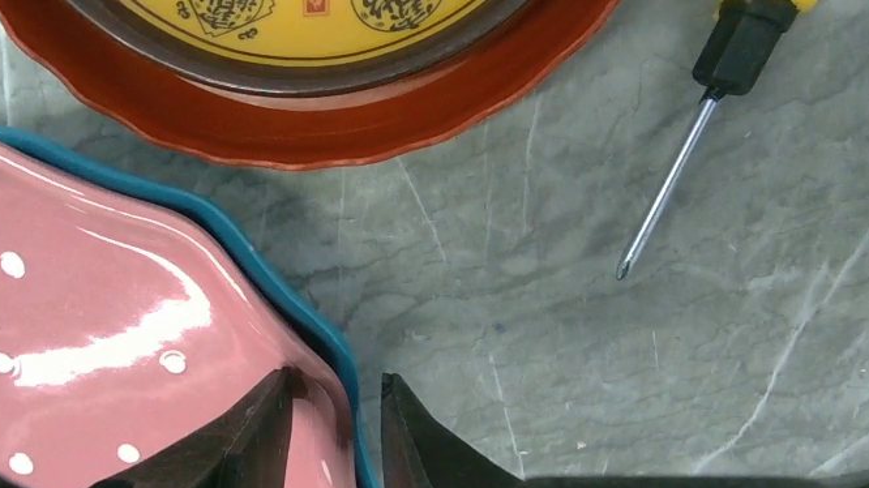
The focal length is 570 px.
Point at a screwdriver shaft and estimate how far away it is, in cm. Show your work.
Position in the image: (709, 103)
Opposite edges: (619, 279), (712, 97)
Size in the image = sqrt((712 - 619)^2 + (279 - 97)^2) = 204 px
Actual size: about 4.7 cm
Depth = focal length * actual size / size in the image = 570 * 4.7 / 204 = 13.1 cm
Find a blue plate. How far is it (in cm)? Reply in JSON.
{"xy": [324, 338], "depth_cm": 14.8}
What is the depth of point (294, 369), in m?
0.146
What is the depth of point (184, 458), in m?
0.086
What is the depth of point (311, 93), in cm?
13.2
